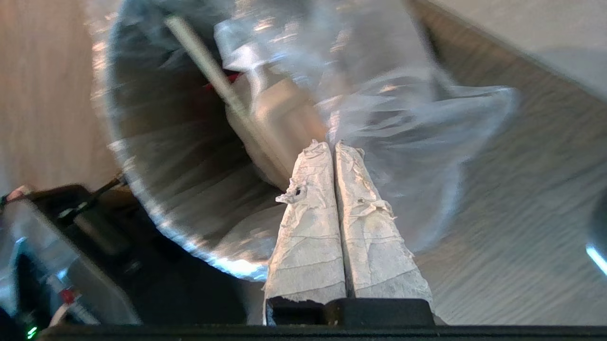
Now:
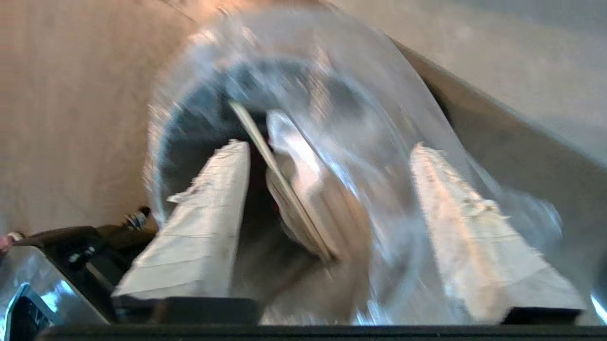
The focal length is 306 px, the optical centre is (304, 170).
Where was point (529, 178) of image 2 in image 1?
[523, 116]
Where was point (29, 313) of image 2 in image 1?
[32, 271]
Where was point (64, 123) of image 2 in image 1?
[57, 90]
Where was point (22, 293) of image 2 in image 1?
[21, 250]
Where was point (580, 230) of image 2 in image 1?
[577, 169]
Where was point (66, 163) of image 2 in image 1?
[63, 131]
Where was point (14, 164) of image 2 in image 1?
[16, 136]
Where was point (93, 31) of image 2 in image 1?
out of view
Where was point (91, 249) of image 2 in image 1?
[81, 205]
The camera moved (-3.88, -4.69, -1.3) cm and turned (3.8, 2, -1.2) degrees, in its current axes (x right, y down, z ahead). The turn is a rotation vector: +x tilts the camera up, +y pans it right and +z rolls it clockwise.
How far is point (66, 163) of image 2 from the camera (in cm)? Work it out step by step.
Match in image 1: (63, 131)
Lens distortion: small
Corrected for the turn = (63, 131) rotated by (-3.8, -2, 1.2) degrees = (48, 145)
Parallax in x = 48 - 66 = -18 px
Pixels from centre = 48 - 304 = -256 px
Depth = (focal length · move right - pixels from centre · move ahead) / parallax = (306 · (-3.88) - (-256) · (-1.3)) / (-18) = (-1187.28 - 332.8) / (-18) = -1520.08 / (-18) = 84.4 cm
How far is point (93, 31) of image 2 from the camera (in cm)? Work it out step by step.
Match in image 1: out of view, so can't triangulate
Depth by eye ≈ 66.1 cm
